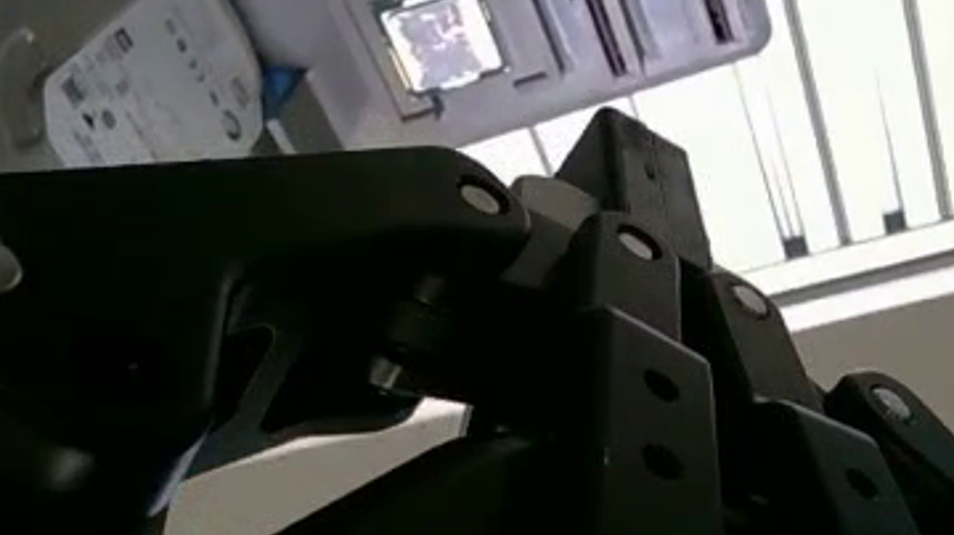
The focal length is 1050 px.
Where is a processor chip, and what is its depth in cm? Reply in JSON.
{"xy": [443, 48], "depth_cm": 35.4}
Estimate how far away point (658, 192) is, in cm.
14.3
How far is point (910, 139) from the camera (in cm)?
38.9
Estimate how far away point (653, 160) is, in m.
0.152
